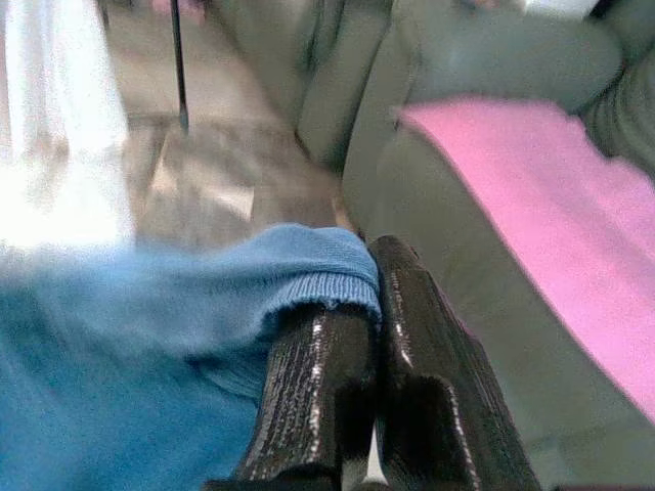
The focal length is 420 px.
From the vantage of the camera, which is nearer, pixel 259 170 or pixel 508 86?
pixel 508 86

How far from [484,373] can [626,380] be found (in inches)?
23.11

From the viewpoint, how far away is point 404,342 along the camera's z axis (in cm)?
6.0

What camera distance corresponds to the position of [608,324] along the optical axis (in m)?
0.546

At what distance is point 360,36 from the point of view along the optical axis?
90.1 cm

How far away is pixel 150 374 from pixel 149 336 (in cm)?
1.0

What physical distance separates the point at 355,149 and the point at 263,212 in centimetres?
28.1

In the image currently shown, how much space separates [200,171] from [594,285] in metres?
0.915

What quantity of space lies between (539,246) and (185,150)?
0.915m

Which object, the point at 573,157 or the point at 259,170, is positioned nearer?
the point at 573,157

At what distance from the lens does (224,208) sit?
1041mm

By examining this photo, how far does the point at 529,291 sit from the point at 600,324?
0.304 feet

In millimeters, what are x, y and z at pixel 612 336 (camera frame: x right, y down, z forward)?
(369, 119, 537)

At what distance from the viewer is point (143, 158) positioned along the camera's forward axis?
42.35 inches

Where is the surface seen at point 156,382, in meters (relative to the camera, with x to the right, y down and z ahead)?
(-0.041, 0.033, 0.099)

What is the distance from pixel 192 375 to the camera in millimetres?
96

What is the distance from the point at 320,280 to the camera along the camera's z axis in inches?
2.66

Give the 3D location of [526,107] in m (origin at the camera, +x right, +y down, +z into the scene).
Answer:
(0.404, -0.276, 0.840)

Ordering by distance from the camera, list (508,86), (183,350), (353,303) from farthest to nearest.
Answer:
1. (508,86)
2. (183,350)
3. (353,303)

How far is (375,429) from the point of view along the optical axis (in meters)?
0.067

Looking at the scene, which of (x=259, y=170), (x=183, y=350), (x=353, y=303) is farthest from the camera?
(x=259, y=170)

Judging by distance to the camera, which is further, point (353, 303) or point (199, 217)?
point (199, 217)

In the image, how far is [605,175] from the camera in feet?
2.584
